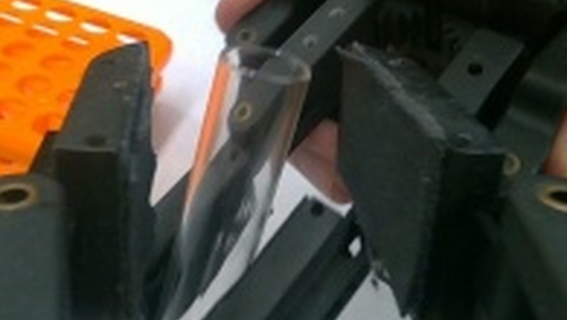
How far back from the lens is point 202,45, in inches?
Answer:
around 17.2 in
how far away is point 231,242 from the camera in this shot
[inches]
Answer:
around 4.4 in
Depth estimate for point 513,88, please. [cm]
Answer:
around 13.4 cm
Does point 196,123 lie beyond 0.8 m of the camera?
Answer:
no
